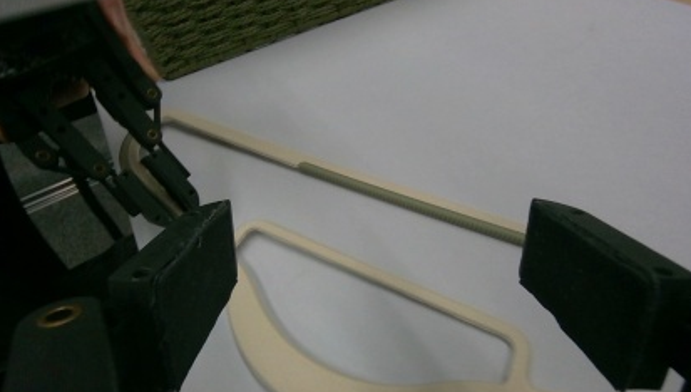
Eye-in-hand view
(1) quick q: the slim bar near [395, 196] under 0.1 metres from the cam? Write 1 for yes and 0 for no.
Solution: 0
(2) Taking the spot at pixel [387, 337] as the closer one, how much farther is the spot at pixel [619, 114] (meters)? Digits only.
Solution: 0.082
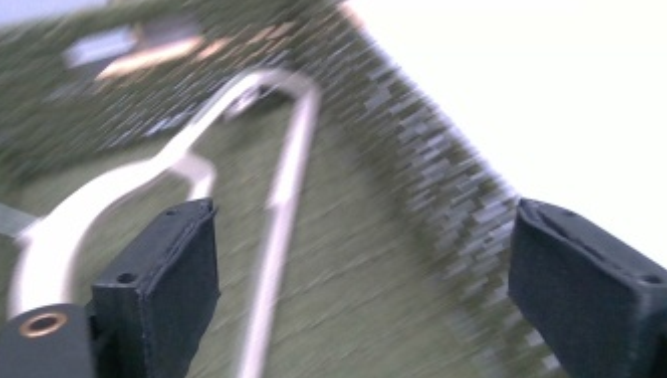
(3) quick q: the spot at pixel [141, 296] under 0.08 metres from the cam? Write 1 for yes and 0 for no.
Solution: 1
(4) Taking the spot at pixel [440, 149] as the closer one, how much farther is the spot at pixel [451, 87] (meters)? Digits only.
Solution: 0.187
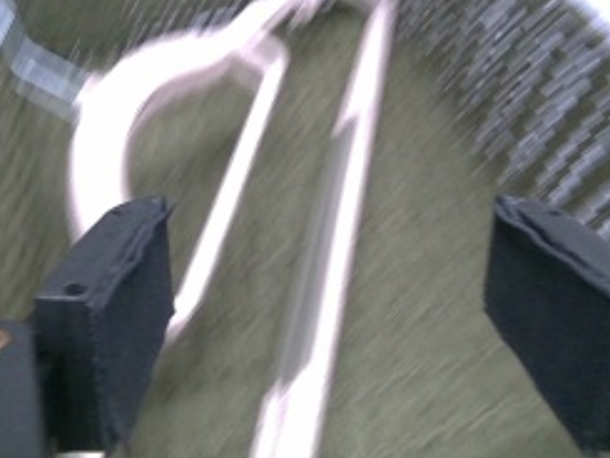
(5) quick q: the woven basket near [544, 138] under 0.6 metres from the cam? Write 1 for yes and 0 for no.
Solution: 1
(6) Taking the spot at pixel [192, 416] as the closer one, how much farther is the spot at pixel [322, 270] (meters)? Digits only.
Solution: 0.040
